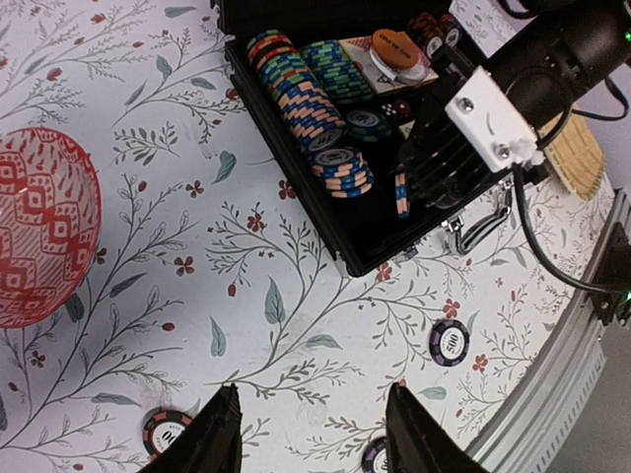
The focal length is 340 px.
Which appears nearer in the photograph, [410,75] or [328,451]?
[328,451]

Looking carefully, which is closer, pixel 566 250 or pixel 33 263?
pixel 33 263

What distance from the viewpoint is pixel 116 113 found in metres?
0.220

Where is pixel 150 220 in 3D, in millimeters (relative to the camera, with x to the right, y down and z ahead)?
(-111, -8, 212)

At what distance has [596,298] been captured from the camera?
13.25 inches

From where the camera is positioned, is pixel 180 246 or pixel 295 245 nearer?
pixel 180 246

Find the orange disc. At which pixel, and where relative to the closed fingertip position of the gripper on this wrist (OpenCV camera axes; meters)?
(394, 44), offset (0.076, -0.225, 0.179)

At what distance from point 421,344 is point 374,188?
0.425 feet

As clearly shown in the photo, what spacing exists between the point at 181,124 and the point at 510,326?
34.7 centimetres

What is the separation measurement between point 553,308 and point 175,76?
45.3 centimetres

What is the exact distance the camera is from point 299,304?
23.0 centimetres

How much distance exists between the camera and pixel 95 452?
6.30 inches

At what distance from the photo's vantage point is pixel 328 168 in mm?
223

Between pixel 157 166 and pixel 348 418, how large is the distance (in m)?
0.230

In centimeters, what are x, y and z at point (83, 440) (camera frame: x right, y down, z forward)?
(-15.5, 14.1, 16.0)

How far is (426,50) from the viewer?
0.308 m

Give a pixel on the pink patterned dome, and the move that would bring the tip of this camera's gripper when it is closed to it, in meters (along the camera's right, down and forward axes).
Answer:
[44, 237], offset (-0.181, -0.047, 0.084)

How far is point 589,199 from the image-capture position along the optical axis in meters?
0.333

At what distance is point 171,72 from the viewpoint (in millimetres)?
242
